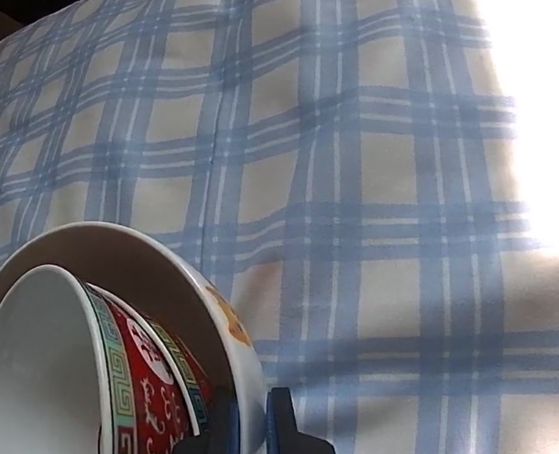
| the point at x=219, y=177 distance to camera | 20 centimeters |
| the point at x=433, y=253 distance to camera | 15 centimeters |
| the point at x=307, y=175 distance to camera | 18 centimeters |
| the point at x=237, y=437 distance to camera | 9 centimeters |
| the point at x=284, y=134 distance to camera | 19 centimeters |
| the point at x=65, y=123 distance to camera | 25 centimeters |
